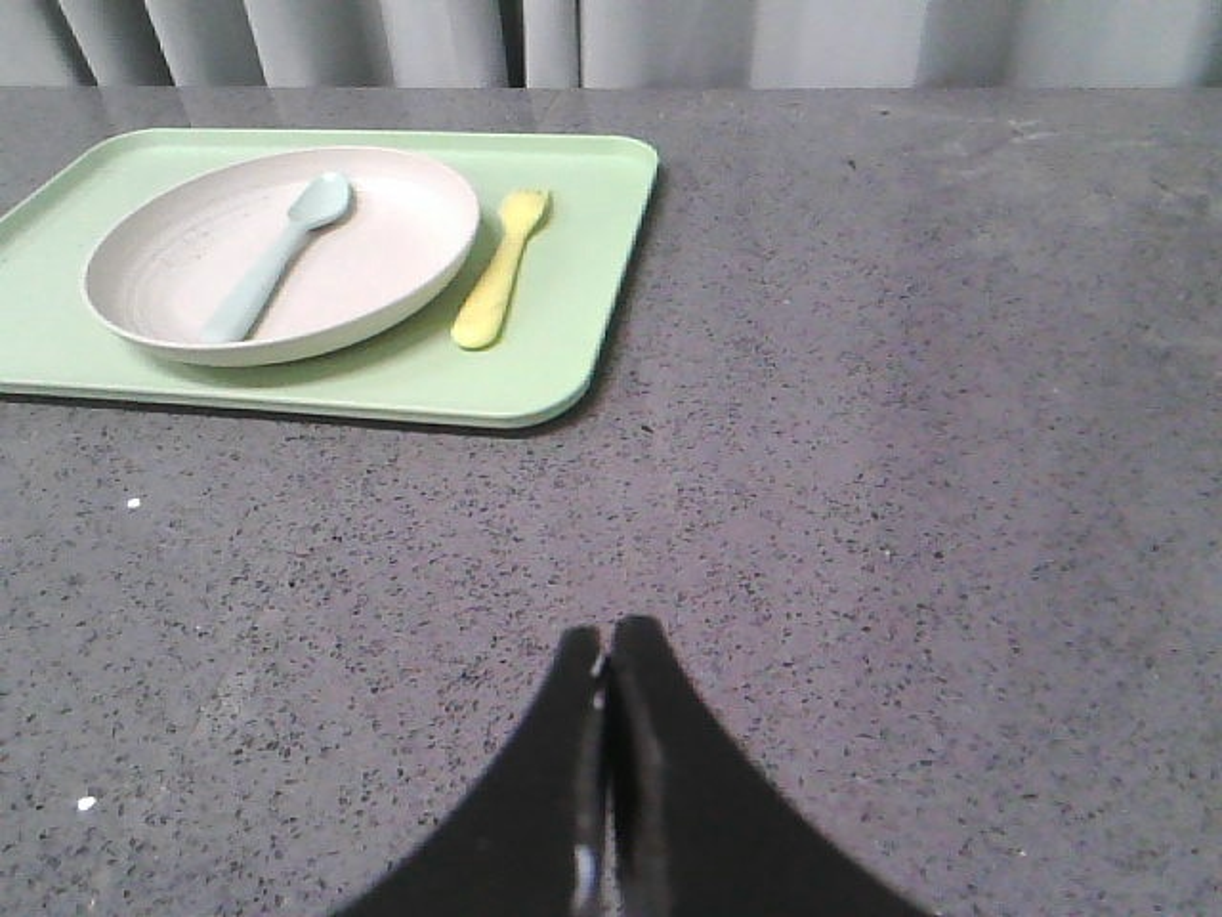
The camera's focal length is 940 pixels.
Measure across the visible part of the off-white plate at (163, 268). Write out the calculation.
Actual span ≈ 19.1 cm
Edge pixels: (87, 301), (478, 214)
Span in pixels = √((478 - 87)² + (301 - 214)²) = 401 px
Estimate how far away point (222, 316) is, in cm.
45.5
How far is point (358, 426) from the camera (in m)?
0.410
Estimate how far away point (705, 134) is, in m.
0.600
